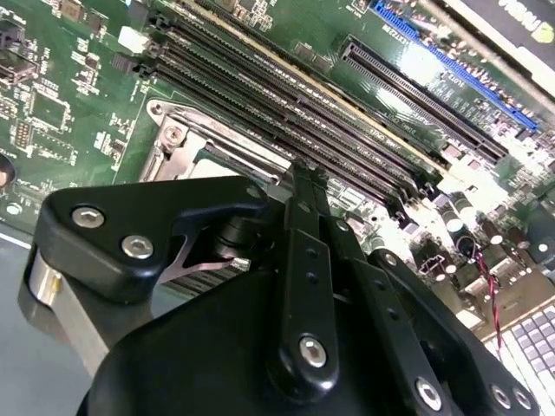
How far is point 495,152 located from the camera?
0.506ft

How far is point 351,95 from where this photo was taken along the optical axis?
0.15 m

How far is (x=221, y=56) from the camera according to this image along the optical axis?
0.465ft

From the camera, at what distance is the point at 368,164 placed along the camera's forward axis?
6.58 inches

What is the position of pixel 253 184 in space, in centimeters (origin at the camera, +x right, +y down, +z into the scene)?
(-0.8, -0.8, 11.8)

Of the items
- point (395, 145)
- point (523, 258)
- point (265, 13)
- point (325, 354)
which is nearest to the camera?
point (325, 354)

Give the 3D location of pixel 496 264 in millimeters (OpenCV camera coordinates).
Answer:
(121, 32, 186)

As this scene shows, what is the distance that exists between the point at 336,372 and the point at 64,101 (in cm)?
16.9

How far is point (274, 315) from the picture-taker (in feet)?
0.24

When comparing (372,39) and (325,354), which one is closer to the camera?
(325,354)

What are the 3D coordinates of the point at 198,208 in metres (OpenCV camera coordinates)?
(-0.021, 0.001, 0.092)

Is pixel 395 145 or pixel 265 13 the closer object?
pixel 265 13

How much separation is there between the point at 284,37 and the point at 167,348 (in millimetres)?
127

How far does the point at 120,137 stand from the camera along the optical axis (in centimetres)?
17.0

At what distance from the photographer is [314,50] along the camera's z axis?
5.62 inches

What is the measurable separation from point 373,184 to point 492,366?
0.11 m

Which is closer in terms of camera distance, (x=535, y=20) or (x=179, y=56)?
(x=535, y=20)

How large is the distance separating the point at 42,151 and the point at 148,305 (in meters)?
0.15

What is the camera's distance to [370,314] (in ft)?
0.26

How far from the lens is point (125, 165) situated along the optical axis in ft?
0.59

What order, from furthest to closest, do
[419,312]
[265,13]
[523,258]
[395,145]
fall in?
[523,258] > [395,145] > [265,13] > [419,312]

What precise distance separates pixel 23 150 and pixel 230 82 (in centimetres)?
11.8

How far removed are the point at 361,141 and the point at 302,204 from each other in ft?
0.19
